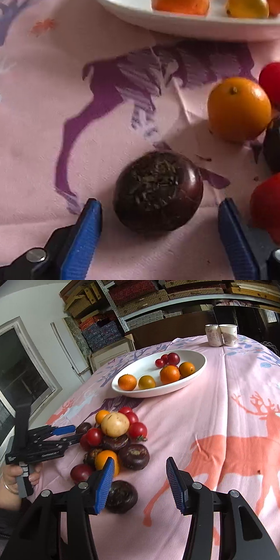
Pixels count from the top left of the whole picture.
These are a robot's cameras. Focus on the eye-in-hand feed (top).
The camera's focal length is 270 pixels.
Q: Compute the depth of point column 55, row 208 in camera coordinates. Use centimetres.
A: about 13.5 centimetres
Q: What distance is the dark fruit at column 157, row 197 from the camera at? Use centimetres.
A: about 11.0 centimetres
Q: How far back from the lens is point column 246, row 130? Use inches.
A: about 5.1 inches
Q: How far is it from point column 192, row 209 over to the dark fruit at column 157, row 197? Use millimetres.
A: about 16 millimetres
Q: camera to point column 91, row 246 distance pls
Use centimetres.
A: about 10.4 centimetres
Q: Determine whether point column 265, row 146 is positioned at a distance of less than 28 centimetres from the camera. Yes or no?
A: yes
